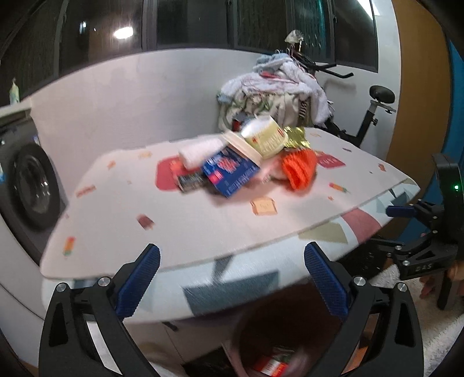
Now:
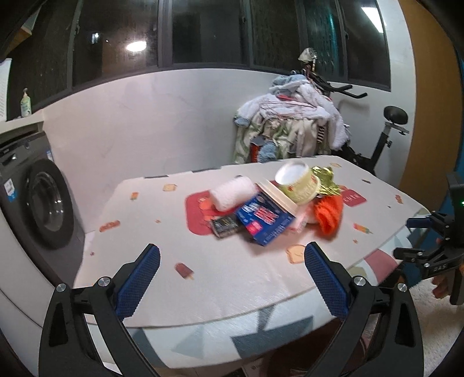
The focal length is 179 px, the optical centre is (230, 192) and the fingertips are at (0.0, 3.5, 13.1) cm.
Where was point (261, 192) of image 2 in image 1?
[226, 146]
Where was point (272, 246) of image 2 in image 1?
[236, 198]
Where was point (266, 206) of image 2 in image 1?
[229, 157]
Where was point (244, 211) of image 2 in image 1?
[209, 164]
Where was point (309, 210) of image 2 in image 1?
[277, 163]
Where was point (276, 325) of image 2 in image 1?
[234, 278]
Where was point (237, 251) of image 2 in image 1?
[200, 203]
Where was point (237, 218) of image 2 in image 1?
[203, 172]
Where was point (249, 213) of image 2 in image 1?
[213, 165]
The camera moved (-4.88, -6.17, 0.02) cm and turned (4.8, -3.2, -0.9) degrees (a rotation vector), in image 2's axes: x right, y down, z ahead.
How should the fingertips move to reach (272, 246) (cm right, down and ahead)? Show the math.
Same point in image 1: (236, 198)
Lens distortion: too large to triangulate
Estimated depth ≈ 31.5 cm
Right of the camera ≈ 7.8 cm
Down from the camera ≈ 10.1 cm
From the fingertips = (right, down, depth) − fingertips = (7.8, 10.1, 31.5) − (0.0, 3.5, 13.1) = (7.8, 6.6, 18.4) cm
Between the fingers? no
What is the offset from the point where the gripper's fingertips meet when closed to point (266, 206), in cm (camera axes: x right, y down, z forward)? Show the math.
Same point in image 1: (229, 157)
Lens distortion: small
Corrected for the turn = (229, 157) rotated by (-4.8, 3.2, 0.9) degrees = (239, 172)
Disparity in y = 172 − 206 = -34 px
Pixels from centre = 172 − 192 = -20 px
Depth = (focal length × move down − pixels from centre × move ahead) ÷ disparity = (179 × (-6.17) − (-20) × 0.02) ÷ (-34) = (-1104.43 − (-0.4)) ÷ (-34) = -1104.03 ÷ (-34) = 32.5 cm
Right of the camera = (x − centre x) × depth ÷ focal length = (266 − 230) × 32.5 ÷ 179 = 6.5 cm
Down from the camera = (y − centre y) × depth ÷ focal length = (206 − 192) × 32.5 ÷ 179 = 2.5 cm
From the fingertips = (right, down, depth) − fingertips = (6.5, 2.5, 32.5) − (0.0, 3.5, 13.1) = (6.5, -1.0, 19.4) cm
Between the fingers? no
